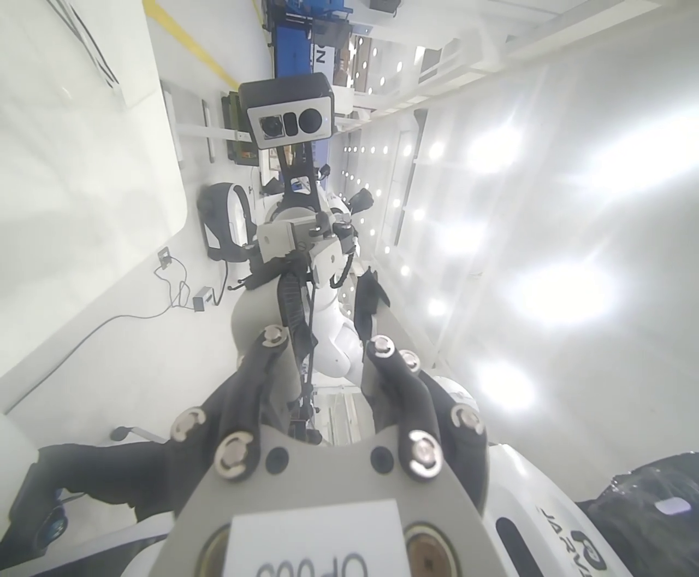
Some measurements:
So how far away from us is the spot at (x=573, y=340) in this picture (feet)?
About 12.7 feet from the camera.
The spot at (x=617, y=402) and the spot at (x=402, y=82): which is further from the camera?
The spot at (x=402, y=82) is the farther one.
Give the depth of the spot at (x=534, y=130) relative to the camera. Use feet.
The camera is 14.3 feet from the spot at (x=534, y=130).
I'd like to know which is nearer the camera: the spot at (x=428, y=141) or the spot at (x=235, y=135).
The closer one is the spot at (x=235, y=135).
